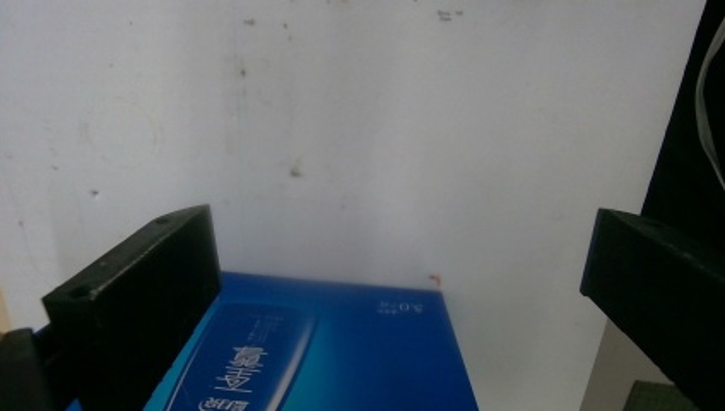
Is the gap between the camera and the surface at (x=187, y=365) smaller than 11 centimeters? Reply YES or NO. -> NO.
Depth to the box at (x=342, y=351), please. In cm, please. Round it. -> 22 centimeters.
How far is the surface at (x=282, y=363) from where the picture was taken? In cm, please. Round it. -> 20 centimeters.
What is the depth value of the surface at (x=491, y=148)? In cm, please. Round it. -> 26 centimeters.
